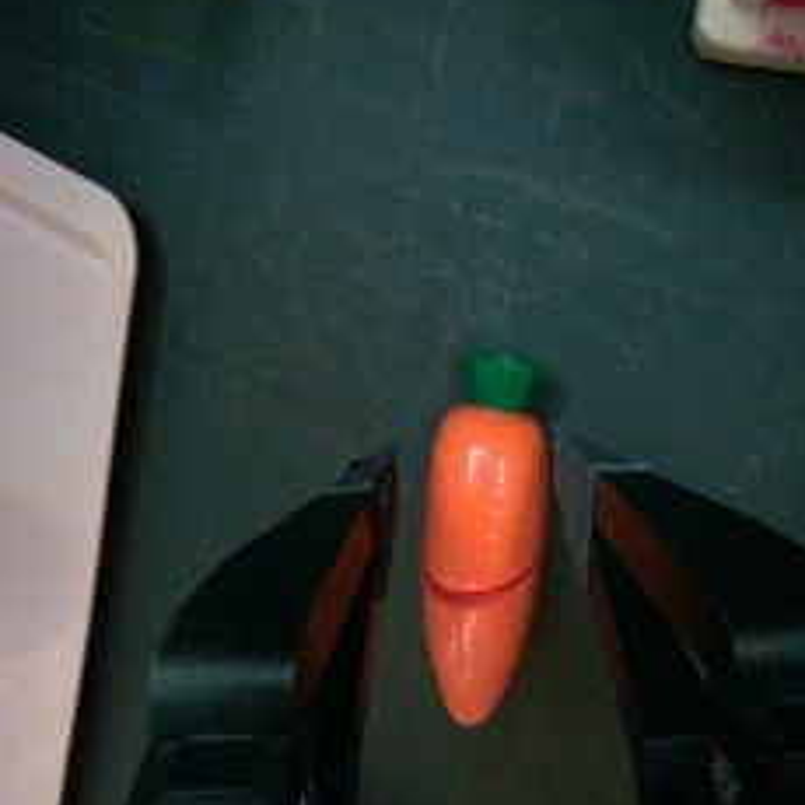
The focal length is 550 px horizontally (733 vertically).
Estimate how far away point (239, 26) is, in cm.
20.0
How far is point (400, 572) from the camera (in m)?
0.196
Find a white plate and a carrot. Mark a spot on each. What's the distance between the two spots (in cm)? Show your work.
White plate: pixel (68, 246), depth ~ 21.5 cm
Carrot: pixel (491, 470), depth ~ 15.3 cm
Gap across the image ~ 17.3 cm
Depth gap = 21.5 - 15.3 = 6.2 cm
Total distance = sqrt(gap across the image**2 + depth gap**2) = sqrt(17.3**2 + 6.2**2) = 18.4 cm
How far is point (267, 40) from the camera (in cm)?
19.9
